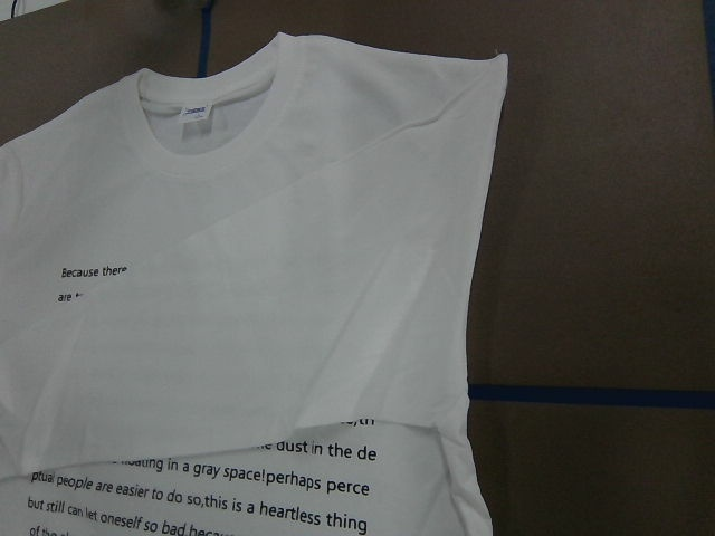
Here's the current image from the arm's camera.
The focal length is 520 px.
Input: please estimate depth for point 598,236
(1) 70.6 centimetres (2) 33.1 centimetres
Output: (2) 33.1 centimetres
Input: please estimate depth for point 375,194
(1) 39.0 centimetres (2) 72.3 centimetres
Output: (1) 39.0 centimetres
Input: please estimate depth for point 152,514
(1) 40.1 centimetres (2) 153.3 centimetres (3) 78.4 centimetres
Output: (1) 40.1 centimetres
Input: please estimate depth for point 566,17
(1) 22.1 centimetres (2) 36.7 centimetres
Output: (2) 36.7 centimetres
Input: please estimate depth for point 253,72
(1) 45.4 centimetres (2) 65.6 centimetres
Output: (1) 45.4 centimetres
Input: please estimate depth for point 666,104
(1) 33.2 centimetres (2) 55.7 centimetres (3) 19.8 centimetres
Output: (1) 33.2 centimetres
